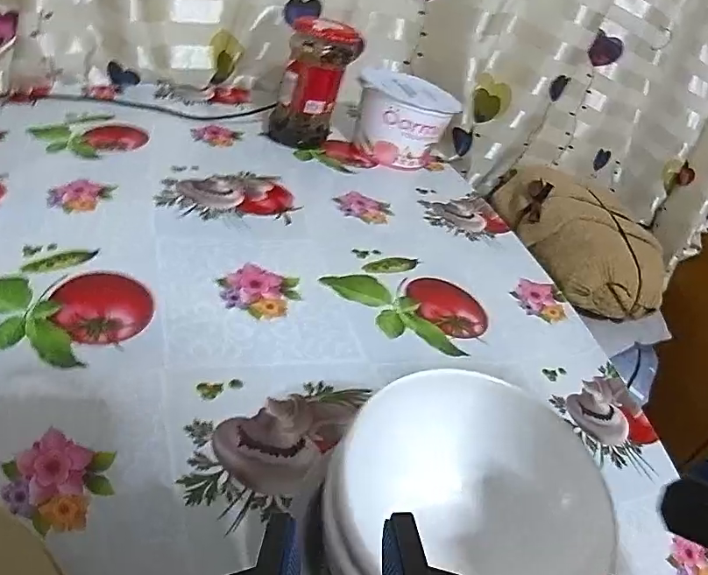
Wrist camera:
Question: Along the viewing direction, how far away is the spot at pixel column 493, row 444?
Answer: 7.8 inches.

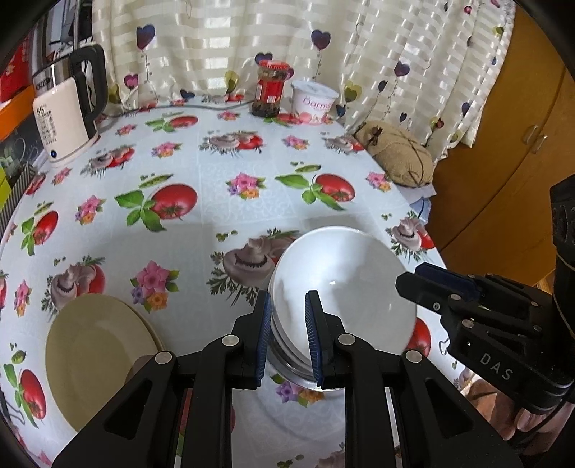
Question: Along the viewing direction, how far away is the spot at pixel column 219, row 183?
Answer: 11.7 inches.

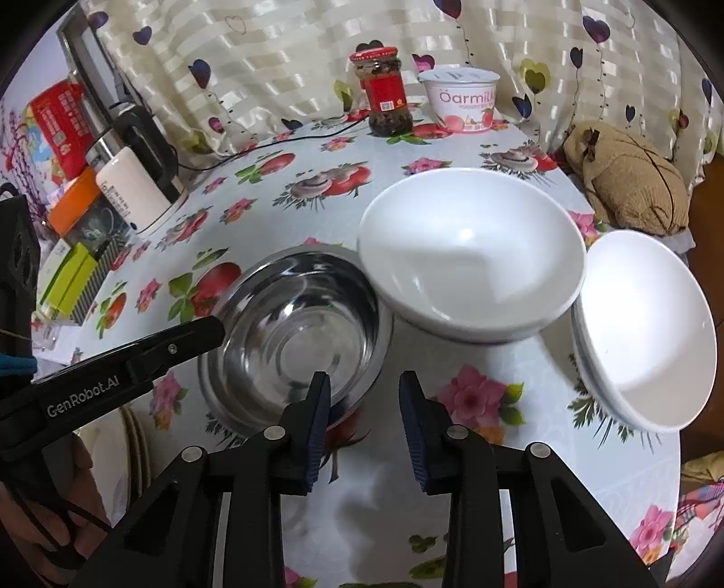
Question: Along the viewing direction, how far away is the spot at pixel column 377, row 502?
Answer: 4.9 inches.

